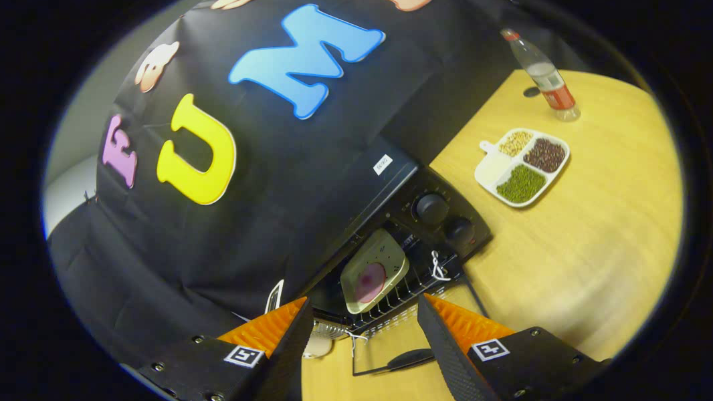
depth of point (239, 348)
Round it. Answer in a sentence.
The estimated depth of point (239, 348) from the camera is 6 cm.

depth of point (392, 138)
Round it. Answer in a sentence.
The estimated depth of point (392, 138) from the camera is 55 cm.

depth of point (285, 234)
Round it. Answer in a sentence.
The estimated depth of point (285, 234) from the camera is 67 cm.

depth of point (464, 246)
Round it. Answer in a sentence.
The estimated depth of point (464, 246) from the camera is 27 cm.

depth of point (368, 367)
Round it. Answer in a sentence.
The estimated depth of point (368, 367) from the camera is 28 cm.

